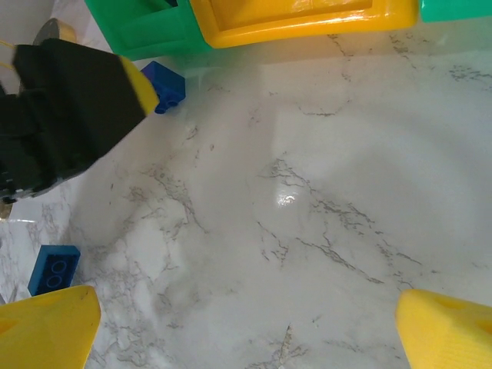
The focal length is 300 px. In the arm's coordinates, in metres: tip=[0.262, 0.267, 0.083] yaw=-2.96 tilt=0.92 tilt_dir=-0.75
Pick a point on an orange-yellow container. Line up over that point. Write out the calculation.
Orange-yellow container: at (229, 23)
Where the gripper would land: (337, 290)
Error right in the picture ≈ -0.033 m
Error up in the picture ≈ 0.144 m
Picture right, in the arm's axes = (cos(yaw), sin(yaw)) = (cos(-2.96), sin(-2.96)) = (-0.984, -0.181)
Picture up, in the arm's axes = (-sin(yaw), cos(yaw)) = (0.181, -0.984)
Move = error right × picture right + error up × picture up = -0.033 × (-0.984, -0.181) + 0.144 × (0.181, -0.984) = (0.059, -0.136) m
New position = tip + move = (0.262, 0.267) + (0.059, -0.136) = (0.321, 0.131) m
Length of the move = √(0.059² + (-0.136)²) = 0.148 m
Lined up before the move (within 0.02 m)? 0.148 ≥ 0.02, so no
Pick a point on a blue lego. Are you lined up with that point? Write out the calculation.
Blue lego: at (57, 261)
Where the gripper would land: (337, 290)
Error right in the picture ≈ -0.275 m
Error up in the picture ≈ 0.016 m
Picture right, in the arm's axes = (cos(yaw), sin(yaw)) = (cos(-2.96), sin(-2.96)) = (-0.984, -0.181)
Picture up, in the arm's axes = (-sin(yaw), cos(yaw)) = (0.181, -0.984)
Move = error right × picture right + error up × picture up = -0.275 × (-0.984, -0.181) + 0.016 × (0.181, -0.984) = (0.273, 0.034) m
New position = tip + move = (0.262, 0.267) + (0.273, 0.034) = (0.535, 0.301) m
Length of the move = √(0.273² + 0.034²) = 0.275 m
Lined up (within 0.02 m)? 0.275 ≥ 0.02, so no
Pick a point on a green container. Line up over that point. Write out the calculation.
Green container: at (141, 28)
Where the gripper would land: (337, 290)
Error right in the picture ≈ -0.115 m
Error up in the picture ≈ 0.183 m
Picture right, in the arm's axes = (cos(yaw), sin(yaw)) = (cos(-2.96), sin(-2.96)) = (-0.984, -0.181)
Picture up, in the arm's axes = (-sin(yaw), cos(yaw)) = (0.181, -0.984)
Move = error right × picture right + error up × picture up = -0.115 × (-0.984, -0.181) + 0.183 × (0.181, -0.984) = (0.146, -0.159) m
New position = tip + move = (0.262, 0.267) + (0.146, -0.159) = (0.408, 0.108) m
Length of the move = √(0.146² + (-0.159)²) = 0.216 m
Lined up before the move (within 0.02 m)? 0.216 ≥ 0.02, so no
